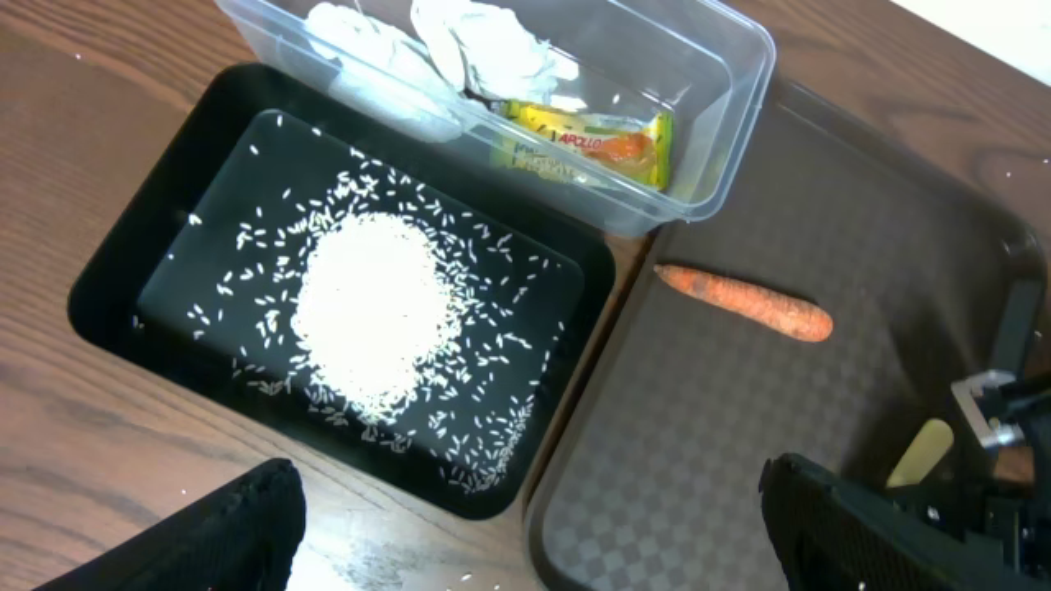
1. I'm wondering whether the black tray at x=268, y=140 is less wide than 70 centimeters. Return a boolean.
true
2. How far does the camera sit from the brown tray at x=844, y=227?
41.6 centimeters
3. How far does the carrot at x=782, y=312 lie from the point of view of this shot?
38.1 centimeters
